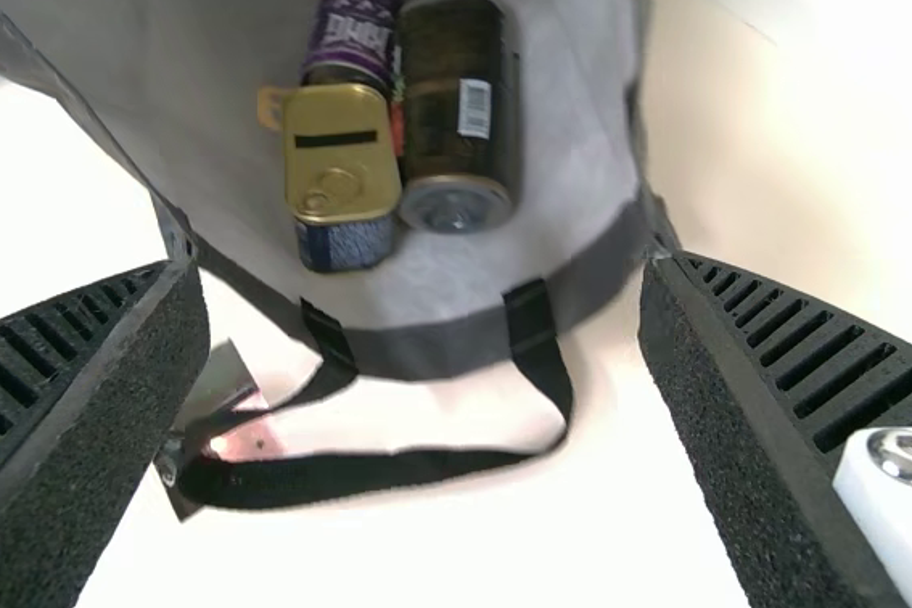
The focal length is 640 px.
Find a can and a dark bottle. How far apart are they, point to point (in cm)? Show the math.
Can: pixel (341, 161), depth ~ 32.4 cm
Dark bottle: pixel (459, 103), depth ~ 32.0 cm
Offset across the image ~ 6.7 cm
Depth offset = 32.4 - 32.0 = 0.4 cm
Straight-line distance = sqrt(offset across the image**2 + depth offset**2) = sqrt(6.7**2 + 0.4**2) = 6.7 cm
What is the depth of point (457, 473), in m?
0.297
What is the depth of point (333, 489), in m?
0.298
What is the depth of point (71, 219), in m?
0.385
